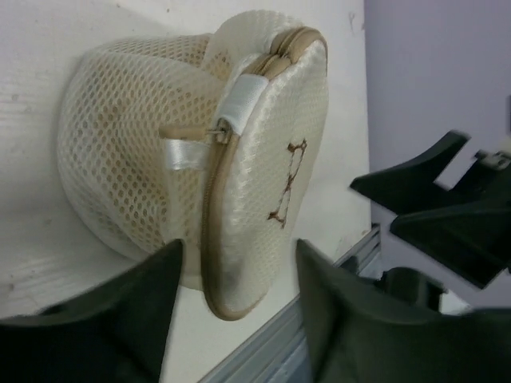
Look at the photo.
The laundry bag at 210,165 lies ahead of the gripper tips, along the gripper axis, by 0.8 centimetres.
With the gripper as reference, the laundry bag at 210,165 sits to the left.
